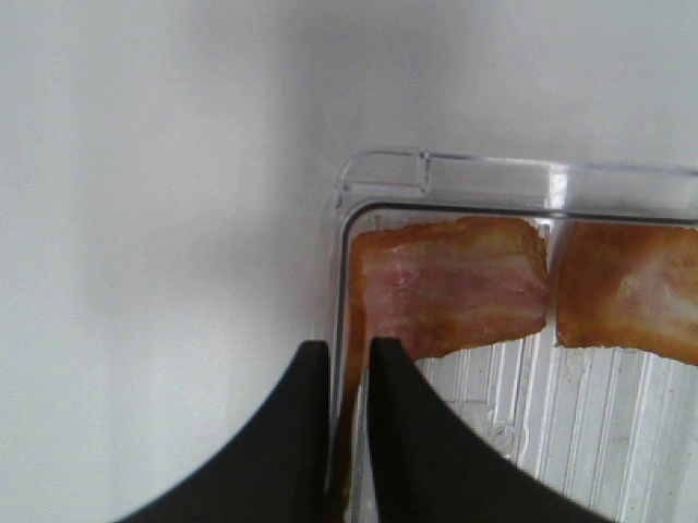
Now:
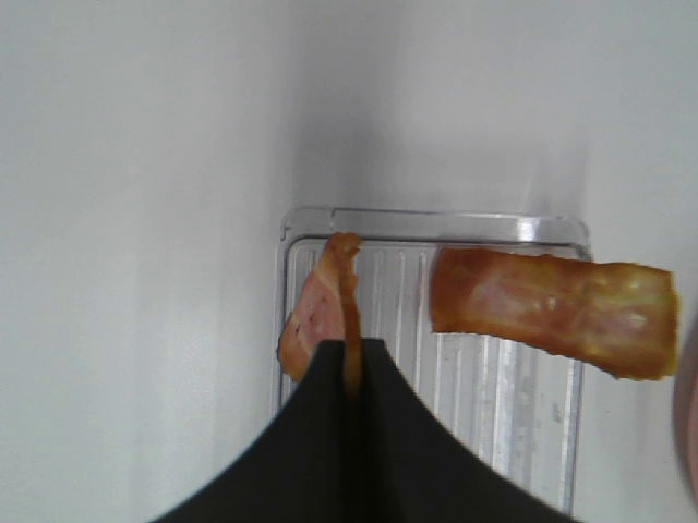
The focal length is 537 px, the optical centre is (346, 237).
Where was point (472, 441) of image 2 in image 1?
[593, 491]
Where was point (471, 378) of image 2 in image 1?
[603, 408]
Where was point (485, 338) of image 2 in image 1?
[631, 353]
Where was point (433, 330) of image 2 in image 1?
[559, 343]
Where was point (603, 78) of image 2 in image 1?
out of view
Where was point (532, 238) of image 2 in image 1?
out of view
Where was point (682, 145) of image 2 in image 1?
out of view
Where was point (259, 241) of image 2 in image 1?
[296, 203]
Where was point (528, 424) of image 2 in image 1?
[676, 469]
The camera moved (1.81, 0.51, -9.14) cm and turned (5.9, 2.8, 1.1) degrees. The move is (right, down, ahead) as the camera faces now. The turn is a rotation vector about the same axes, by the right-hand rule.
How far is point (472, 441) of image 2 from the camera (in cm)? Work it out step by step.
Match in image 1: (593, 491)
Lens distortion: small
Corrected for the turn = (593, 491) rotated by (-5.9, -2.8, -1.1) degrees = (580, 551)
Parallax in y = 551 − 441 = 110 px
Pixels from centre = 551 − 237 = 314 px
Depth = (focal length × move down − pixels from centre × move ahead) ÷ parallax = (537 × 0.51 − 314 × (-9.14)) ÷ 110 = (273.87 − (-2869.96)) ÷ 110 = 3143.83 ÷ 110 = 28.6 cm
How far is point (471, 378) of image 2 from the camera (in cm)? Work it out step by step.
Match in image 1: (603, 408)
Lens distortion: small
Corrected for the turn = (603, 408) rotated by (-5.9, -2.8, -1.1) degrees = (584, 462)
Parallax in x = 584 − 471 = 113 px
Pixels from centre = 584 − 346 = 238 px
Depth = (focal length × move right − pixels from centre × move ahead) ÷ parallax = (537 × 1.81 − 238 × (-9.14)) ÷ 113 = (971.97 − (-2175.32)) ÷ 113 = 3147.29 ÷ 113 = 27.9 cm
